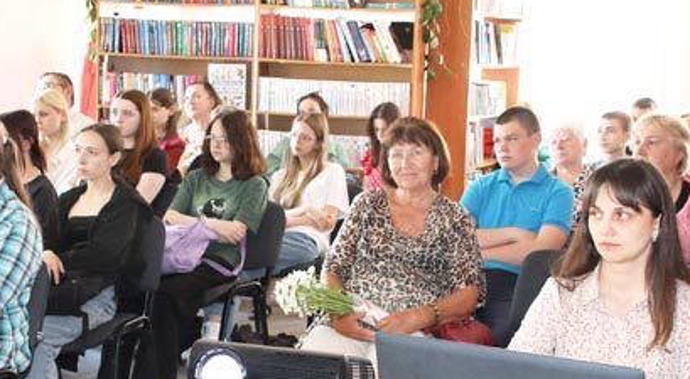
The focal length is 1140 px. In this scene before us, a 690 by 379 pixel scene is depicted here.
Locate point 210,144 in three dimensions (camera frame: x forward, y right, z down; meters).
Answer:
(5.19, -0.62, -0.21)

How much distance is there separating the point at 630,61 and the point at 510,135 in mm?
5122

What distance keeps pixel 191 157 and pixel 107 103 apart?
5.90ft

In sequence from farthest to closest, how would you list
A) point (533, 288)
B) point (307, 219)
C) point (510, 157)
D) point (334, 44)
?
point (334, 44)
point (307, 219)
point (510, 157)
point (533, 288)

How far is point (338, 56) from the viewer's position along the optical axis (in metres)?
8.11

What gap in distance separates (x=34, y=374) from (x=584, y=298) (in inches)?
80.1

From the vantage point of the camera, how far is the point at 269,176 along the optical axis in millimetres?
6153

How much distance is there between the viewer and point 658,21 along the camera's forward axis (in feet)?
29.9

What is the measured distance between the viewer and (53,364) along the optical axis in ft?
12.6

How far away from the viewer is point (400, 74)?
8.21 metres

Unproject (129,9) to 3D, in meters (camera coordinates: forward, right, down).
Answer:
(8.77, -1.66, -1.39)

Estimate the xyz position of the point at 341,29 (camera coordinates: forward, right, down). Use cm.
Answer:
(805, -3, -112)

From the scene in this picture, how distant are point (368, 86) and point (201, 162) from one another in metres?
2.88

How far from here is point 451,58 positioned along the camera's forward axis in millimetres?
8390

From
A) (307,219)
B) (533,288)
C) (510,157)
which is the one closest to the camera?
(533,288)

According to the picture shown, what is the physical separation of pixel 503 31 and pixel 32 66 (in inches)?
145

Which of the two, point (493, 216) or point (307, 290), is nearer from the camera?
point (307, 290)

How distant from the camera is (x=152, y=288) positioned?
440 centimetres

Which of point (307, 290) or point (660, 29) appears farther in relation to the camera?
point (660, 29)

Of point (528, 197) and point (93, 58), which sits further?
point (93, 58)

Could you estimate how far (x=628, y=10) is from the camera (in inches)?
363

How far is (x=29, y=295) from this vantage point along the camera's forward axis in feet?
11.3

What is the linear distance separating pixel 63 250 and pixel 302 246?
4.74 feet
